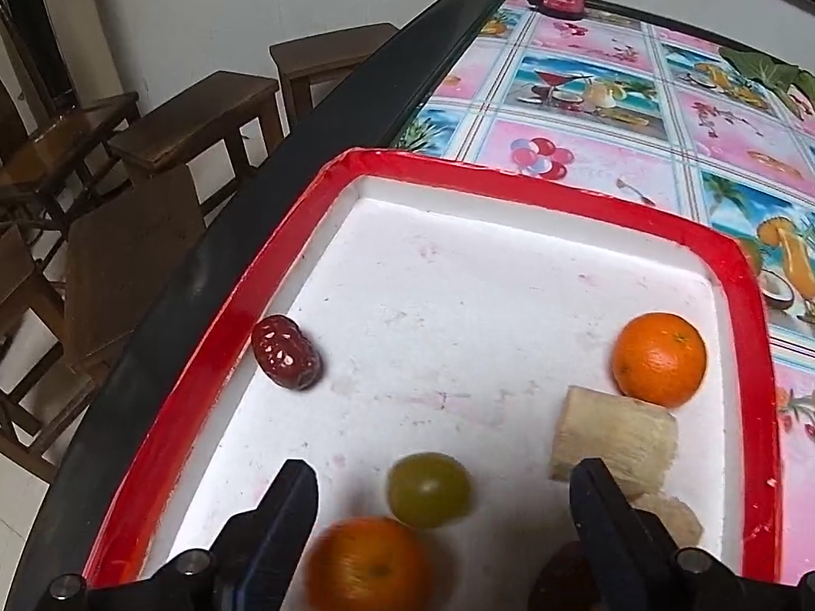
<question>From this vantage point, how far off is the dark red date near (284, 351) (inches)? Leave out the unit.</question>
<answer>6.5</answer>
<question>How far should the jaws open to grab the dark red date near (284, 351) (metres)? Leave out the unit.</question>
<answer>0.020</answer>
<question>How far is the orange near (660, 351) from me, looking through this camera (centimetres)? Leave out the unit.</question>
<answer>15.4</answer>
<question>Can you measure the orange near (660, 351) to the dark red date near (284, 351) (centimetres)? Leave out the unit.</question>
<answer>13.4</answer>
